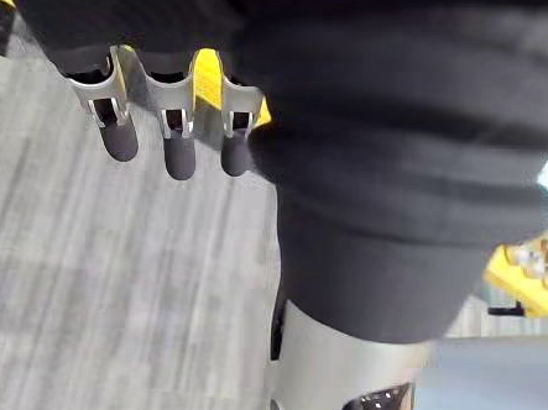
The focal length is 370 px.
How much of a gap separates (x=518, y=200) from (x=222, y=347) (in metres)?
0.757

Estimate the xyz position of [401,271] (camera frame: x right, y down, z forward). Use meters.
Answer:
(0.020, 0.011, 0.061)

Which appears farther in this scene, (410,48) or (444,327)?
(444,327)

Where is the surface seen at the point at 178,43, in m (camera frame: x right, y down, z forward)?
(-0.020, -0.033, 0.077)

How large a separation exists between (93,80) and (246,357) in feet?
2.445

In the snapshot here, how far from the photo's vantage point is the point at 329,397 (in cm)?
7.3

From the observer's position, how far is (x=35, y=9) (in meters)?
0.074

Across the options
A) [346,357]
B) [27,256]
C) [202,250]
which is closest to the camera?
[346,357]

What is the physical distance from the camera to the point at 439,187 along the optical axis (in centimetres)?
5.6

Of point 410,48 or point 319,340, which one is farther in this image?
point 319,340

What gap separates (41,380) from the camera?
515 millimetres

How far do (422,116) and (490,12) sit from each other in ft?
0.043

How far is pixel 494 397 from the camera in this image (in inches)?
27.82

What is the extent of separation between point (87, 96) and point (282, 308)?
0.110 metres

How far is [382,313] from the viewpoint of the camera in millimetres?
65

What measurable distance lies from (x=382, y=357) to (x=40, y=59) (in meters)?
0.696

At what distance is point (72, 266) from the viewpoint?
0.569 metres

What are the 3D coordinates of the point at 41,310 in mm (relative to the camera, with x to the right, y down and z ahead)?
(-350, 159, 529)

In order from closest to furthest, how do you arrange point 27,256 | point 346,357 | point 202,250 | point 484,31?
1. point 484,31
2. point 346,357
3. point 27,256
4. point 202,250

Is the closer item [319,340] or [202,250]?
[319,340]

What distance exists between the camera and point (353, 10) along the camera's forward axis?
4.9cm

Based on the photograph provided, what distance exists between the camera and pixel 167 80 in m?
0.138

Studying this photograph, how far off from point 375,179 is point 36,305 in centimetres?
61.6
